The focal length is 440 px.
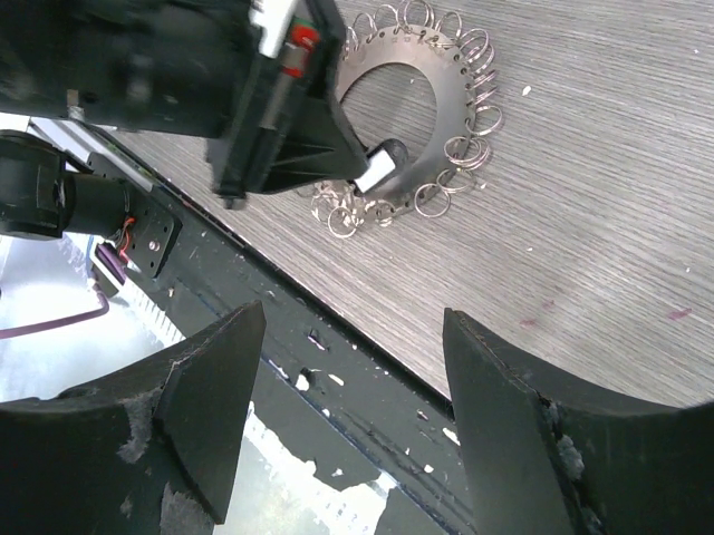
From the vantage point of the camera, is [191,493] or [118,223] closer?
[191,493]

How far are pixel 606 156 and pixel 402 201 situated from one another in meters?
0.12

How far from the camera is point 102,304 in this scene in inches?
19.40

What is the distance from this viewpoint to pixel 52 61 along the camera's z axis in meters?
0.14

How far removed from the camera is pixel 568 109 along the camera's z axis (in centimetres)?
24.8

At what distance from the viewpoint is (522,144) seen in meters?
0.26

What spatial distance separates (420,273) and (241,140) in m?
0.15

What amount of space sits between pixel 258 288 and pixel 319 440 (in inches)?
5.25

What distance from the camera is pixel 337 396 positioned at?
0.32 m

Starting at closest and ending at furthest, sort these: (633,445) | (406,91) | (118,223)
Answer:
(633,445), (406,91), (118,223)

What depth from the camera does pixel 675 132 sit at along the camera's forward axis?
22.1cm

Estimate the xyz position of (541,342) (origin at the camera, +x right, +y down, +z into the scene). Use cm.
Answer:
(10.5, 4.4, 24.9)

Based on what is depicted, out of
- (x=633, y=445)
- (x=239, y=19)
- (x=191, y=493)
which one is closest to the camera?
(x=633, y=445)

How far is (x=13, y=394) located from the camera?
24.09 inches

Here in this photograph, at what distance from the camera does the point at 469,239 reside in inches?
10.85

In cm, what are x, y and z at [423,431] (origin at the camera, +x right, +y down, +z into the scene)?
(4.2, 10.8, 28.5)

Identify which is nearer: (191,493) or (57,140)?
(191,493)

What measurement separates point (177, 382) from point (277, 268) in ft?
0.94

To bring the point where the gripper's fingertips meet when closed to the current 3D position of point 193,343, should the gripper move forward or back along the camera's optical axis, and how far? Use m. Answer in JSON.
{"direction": "back", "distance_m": 0.042}

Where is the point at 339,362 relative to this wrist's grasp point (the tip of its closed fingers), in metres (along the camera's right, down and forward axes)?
(-0.011, 0.053, 0.173)

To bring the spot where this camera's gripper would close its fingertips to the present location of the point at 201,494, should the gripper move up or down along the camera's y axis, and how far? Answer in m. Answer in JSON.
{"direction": "down", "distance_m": 0.032}

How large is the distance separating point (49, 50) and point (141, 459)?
13.9cm

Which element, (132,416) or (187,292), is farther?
(187,292)

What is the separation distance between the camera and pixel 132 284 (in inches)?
18.52

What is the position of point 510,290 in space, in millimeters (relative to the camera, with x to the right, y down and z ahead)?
(91, 14, 261)

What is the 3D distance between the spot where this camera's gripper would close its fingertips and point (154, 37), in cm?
12.2

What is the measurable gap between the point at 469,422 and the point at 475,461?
0.01m
